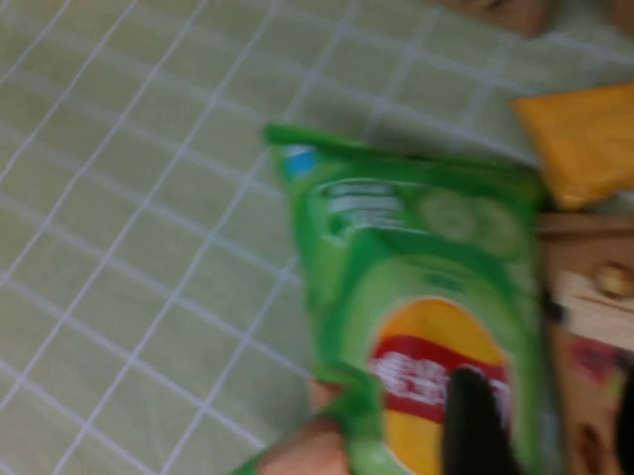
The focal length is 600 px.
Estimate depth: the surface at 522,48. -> 33.9 cm
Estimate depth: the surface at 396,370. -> 22.7 cm
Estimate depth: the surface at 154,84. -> 37.1 cm
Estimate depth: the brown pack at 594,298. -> 27.0 cm
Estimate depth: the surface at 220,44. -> 37.4 cm
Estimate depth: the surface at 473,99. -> 33.3 cm
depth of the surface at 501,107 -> 32.9 cm
